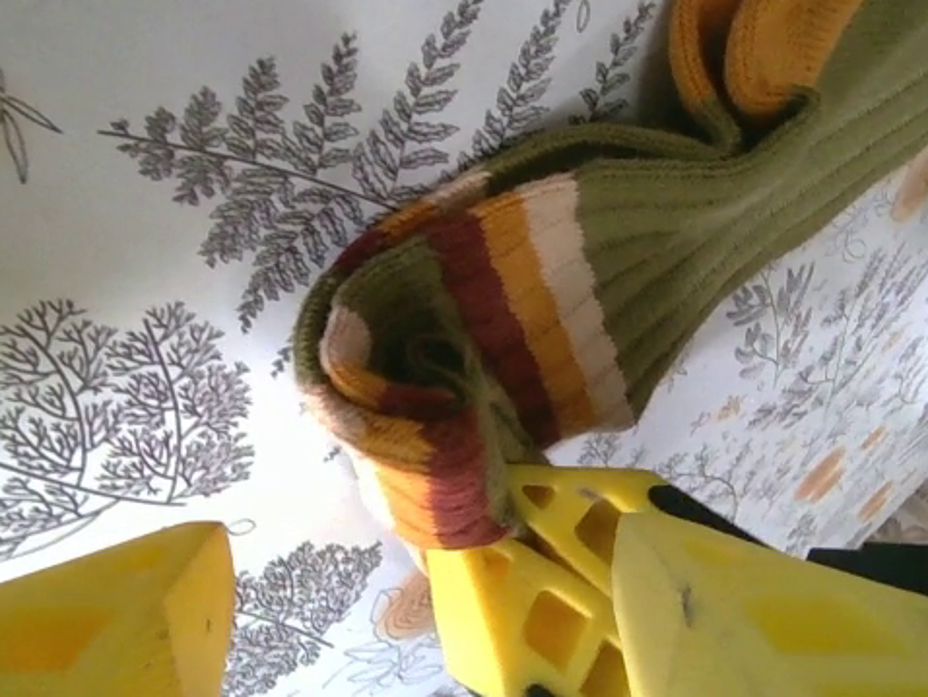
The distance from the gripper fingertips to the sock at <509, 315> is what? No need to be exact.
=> 6 cm
